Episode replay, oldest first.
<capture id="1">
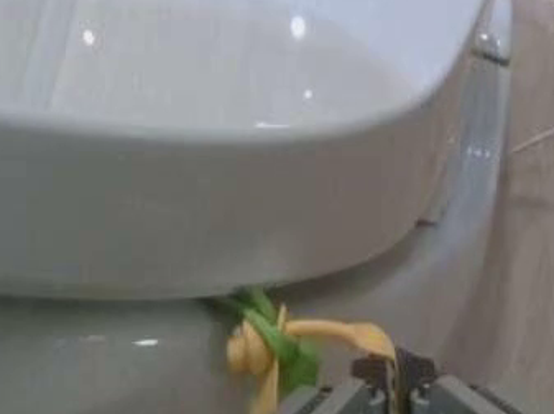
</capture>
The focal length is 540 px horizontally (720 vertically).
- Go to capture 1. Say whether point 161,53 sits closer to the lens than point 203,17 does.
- yep
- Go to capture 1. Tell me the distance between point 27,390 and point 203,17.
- 16.9 centimeters
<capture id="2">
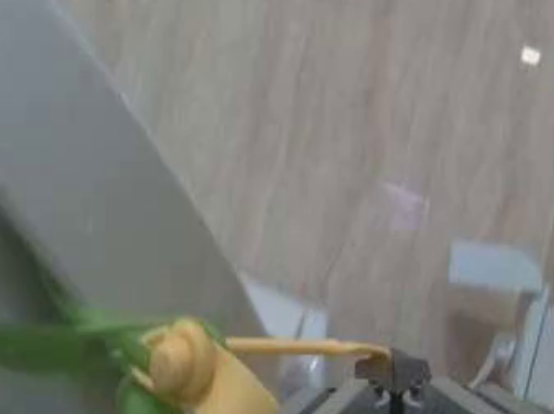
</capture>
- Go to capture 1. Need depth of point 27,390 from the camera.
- 17.8 centimeters
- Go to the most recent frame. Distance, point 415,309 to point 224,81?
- 35.9 centimeters
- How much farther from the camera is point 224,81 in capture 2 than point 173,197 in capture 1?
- 59.0 centimeters
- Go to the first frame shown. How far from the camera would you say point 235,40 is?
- 27.5 centimeters
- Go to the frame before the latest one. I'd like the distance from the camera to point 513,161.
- 76.6 centimeters
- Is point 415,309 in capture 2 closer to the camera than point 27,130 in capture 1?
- nope
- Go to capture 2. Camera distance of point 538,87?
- 69.5 centimeters
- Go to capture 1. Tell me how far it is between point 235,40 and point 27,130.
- 12.8 centimeters
